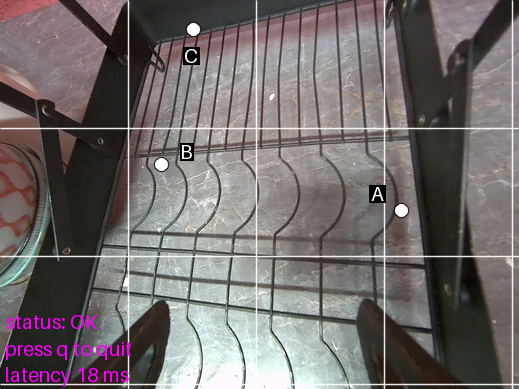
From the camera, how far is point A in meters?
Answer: 0.178
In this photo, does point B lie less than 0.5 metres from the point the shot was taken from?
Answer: Yep.
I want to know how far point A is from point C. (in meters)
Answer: 0.285
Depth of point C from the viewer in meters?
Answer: 0.254
